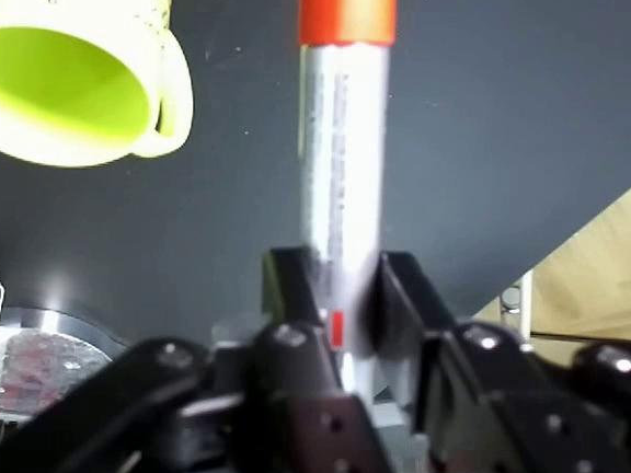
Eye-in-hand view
1. Tell which is farther away: the surface at (426,391) or the surface at (134,373). Tell me briefly.
Farther: the surface at (426,391)
2. Which of these is closer to the viewer: the surface at (483,4) or the surface at (357,128)? Tell me briefly.
The surface at (357,128) is nearer the lens.
3. From the camera's point of view, which is nearer: the surface at (259,32) or the surface at (623,375)? Tell me briefly.
The surface at (623,375) is nearer the lens.
4. How far does the camera sit from the surface at (595,273)? Tell me briefly.
Approximately 93.0 in.
5. I want to know how far the surface at (259,32) is from the surface at (426,391). Tell me briefly.
Best guess: 11.5 in.
